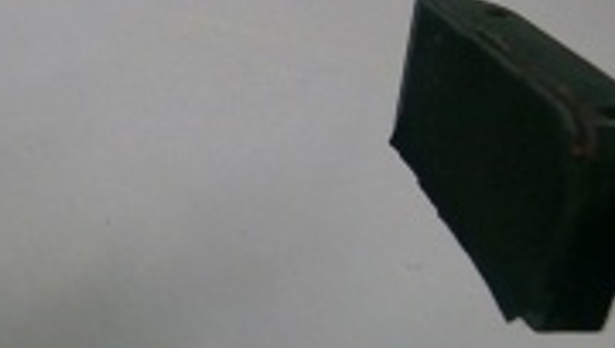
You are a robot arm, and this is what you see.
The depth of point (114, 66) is 18 centimeters.
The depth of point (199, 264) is 15 centimeters.
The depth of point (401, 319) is 16 centimeters.
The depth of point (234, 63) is 19 centimeters.
